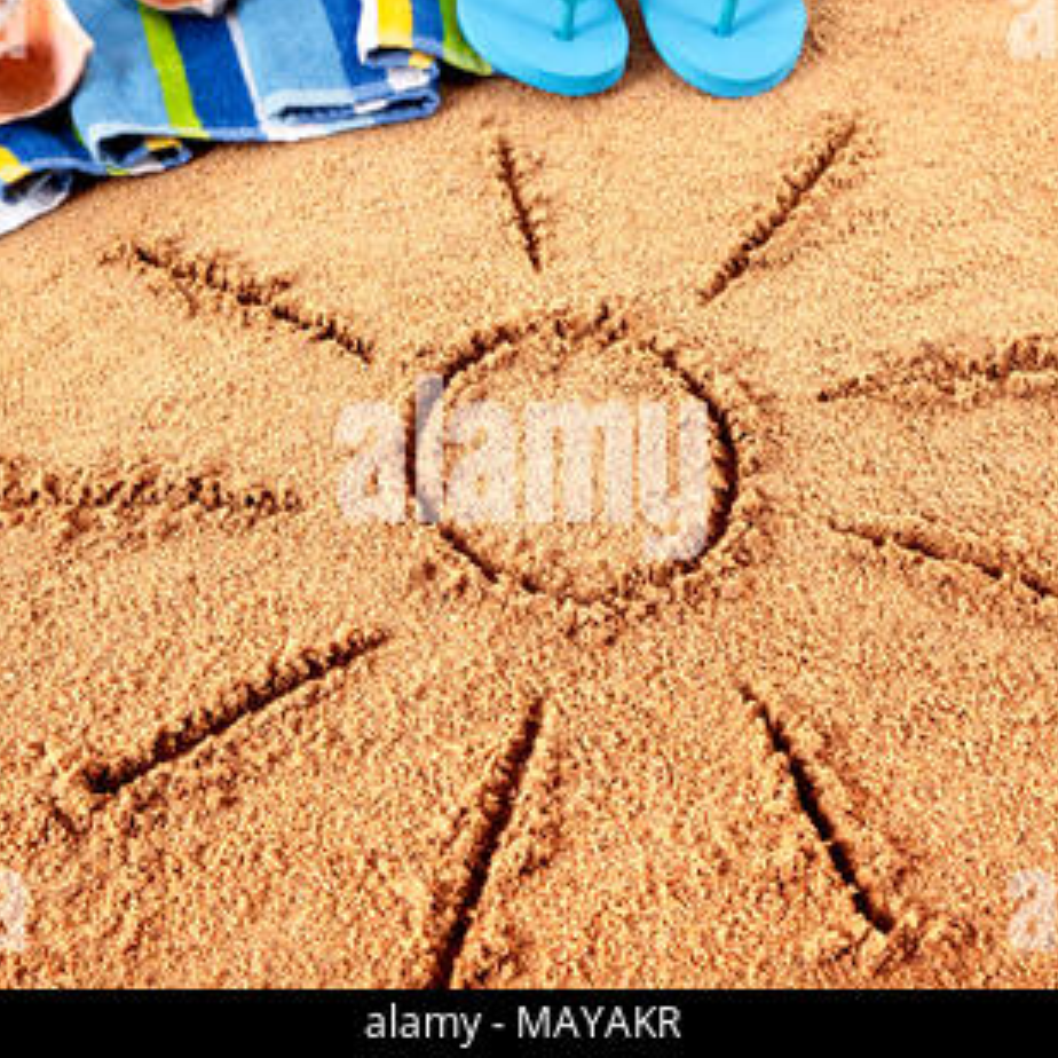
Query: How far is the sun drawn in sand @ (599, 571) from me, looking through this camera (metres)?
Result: about 0.71 m
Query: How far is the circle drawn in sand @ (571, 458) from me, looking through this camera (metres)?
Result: about 0.75 m
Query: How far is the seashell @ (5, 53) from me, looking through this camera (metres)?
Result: about 0.83 m
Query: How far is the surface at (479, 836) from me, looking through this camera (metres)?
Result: about 0.64 m
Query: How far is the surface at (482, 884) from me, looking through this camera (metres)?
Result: about 0.64 m
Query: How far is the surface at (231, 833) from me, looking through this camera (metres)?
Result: about 0.65 m
